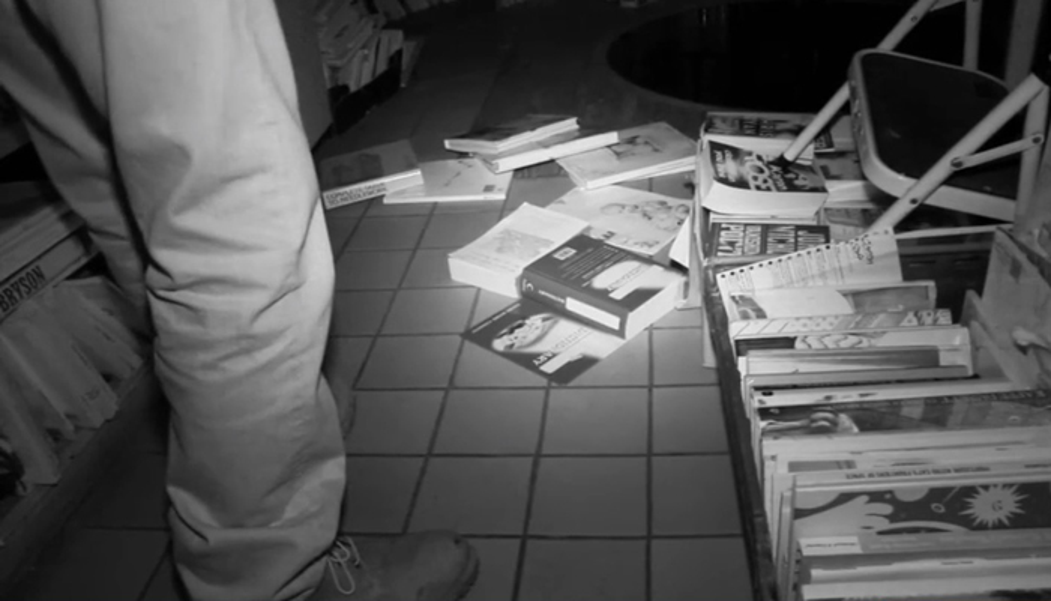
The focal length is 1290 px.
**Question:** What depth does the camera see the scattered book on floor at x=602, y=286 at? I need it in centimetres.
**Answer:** 166.4

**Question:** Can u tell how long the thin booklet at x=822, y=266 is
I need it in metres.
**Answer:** 0.193

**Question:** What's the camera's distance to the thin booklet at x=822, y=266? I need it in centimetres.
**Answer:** 136.8

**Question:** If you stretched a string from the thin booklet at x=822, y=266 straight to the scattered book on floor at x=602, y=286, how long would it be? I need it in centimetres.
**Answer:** 36.6

